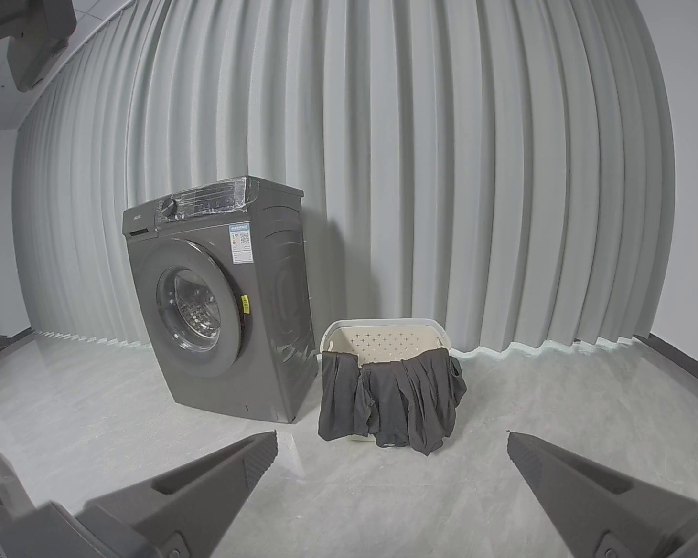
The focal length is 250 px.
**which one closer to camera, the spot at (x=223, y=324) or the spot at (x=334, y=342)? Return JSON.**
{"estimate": "spot at (x=223, y=324)"}

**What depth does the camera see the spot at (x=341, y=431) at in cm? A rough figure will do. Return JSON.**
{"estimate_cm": 64}

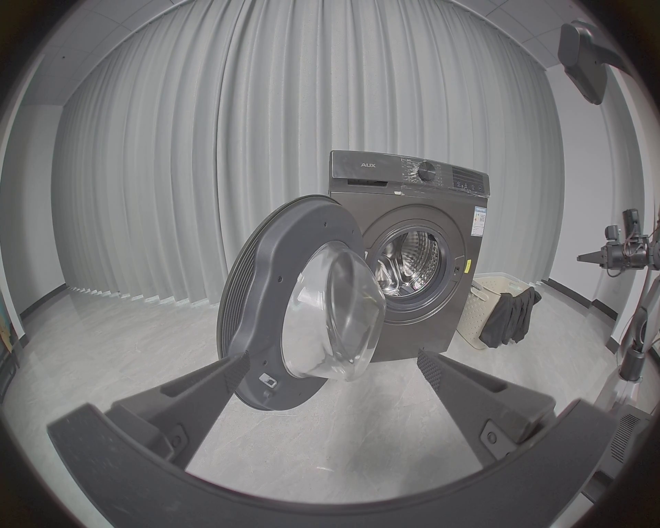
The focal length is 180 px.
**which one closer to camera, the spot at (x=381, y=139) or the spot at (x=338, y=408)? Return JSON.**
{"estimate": "spot at (x=338, y=408)"}

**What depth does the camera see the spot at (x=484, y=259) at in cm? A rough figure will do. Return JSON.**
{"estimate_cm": 122}

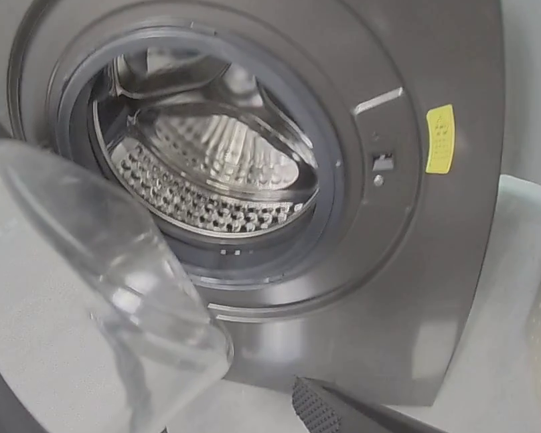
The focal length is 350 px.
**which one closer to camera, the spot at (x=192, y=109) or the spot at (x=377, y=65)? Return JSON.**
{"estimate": "spot at (x=377, y=65)"}

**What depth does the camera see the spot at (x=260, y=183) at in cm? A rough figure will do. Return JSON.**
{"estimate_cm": 65}

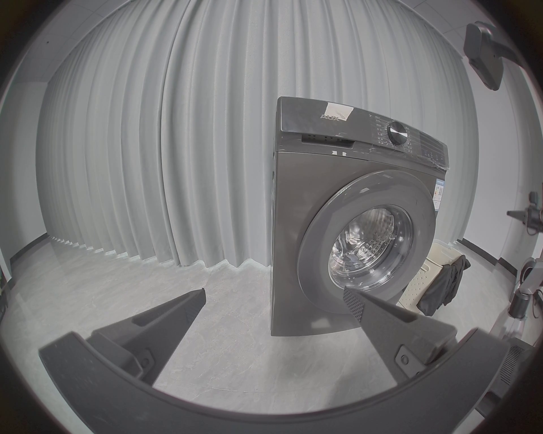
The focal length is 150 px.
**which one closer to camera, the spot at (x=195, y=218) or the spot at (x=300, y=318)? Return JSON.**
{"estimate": "spot at (x=300, y=318)"}

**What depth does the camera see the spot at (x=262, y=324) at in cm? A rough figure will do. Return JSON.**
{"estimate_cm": 61}

